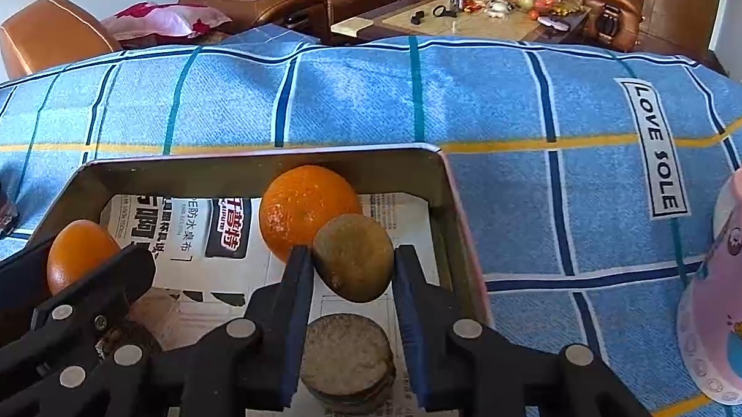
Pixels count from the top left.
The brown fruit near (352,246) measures 1.0 inches across.
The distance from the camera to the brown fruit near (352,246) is 4.4 inches.
